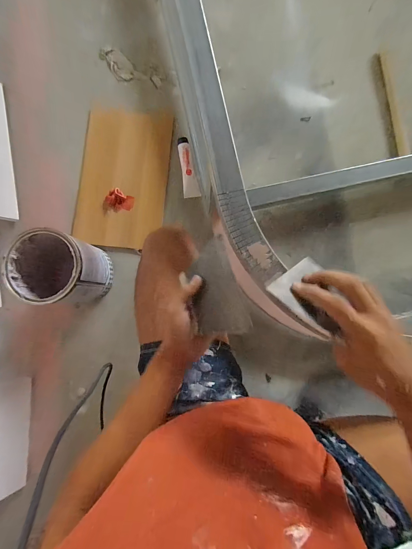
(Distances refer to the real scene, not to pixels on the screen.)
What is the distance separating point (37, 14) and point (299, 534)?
4.612 feet

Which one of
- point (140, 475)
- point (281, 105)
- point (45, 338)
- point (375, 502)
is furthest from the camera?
point (281, 105)

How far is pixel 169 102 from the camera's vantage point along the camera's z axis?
789 millimetres

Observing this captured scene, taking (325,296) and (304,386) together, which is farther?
(304,386)

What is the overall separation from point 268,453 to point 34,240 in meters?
0.610

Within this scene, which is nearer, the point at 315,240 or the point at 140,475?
the point at 140,475

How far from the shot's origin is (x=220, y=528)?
24.1 cm

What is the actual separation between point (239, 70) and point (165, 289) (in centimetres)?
82.6

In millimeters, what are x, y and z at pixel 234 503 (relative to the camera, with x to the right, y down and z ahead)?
(30, 240, 268)

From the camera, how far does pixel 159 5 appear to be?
0.815 m

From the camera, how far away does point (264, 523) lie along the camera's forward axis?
0.848 feet

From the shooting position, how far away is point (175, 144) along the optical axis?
0.773 meters

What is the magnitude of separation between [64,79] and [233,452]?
1051mm

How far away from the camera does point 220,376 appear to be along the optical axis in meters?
0.450

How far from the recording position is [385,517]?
383 millimetres

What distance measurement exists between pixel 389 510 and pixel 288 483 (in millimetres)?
199

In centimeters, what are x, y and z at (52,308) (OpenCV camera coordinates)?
(-42.7, 9.6, 71.4)

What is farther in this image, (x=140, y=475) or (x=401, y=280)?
(x=401, y=280)

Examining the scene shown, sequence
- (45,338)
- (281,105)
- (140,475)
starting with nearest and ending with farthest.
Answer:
(140,475)
(45,338)
(281,105)

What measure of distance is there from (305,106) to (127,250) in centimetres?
70.0

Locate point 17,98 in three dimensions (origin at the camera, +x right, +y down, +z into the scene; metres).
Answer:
(-0.566, -0.528, 0.770)

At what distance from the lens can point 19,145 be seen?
76.5 centimetres

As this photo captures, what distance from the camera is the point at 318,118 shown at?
78.4cm
